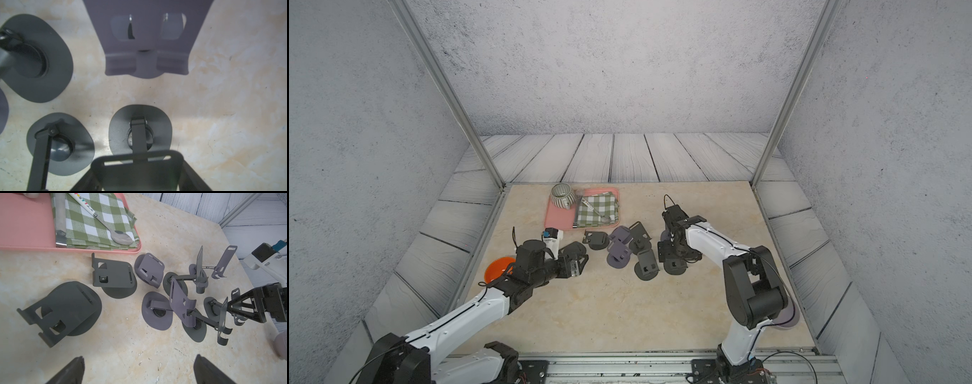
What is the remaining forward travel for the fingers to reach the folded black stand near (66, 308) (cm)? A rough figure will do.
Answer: 8
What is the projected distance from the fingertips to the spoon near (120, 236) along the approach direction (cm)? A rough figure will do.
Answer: 24
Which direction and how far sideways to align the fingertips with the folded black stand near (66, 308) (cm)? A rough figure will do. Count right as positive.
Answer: -10
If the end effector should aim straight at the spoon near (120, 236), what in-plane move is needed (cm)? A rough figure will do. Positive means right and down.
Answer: [-4, -7]
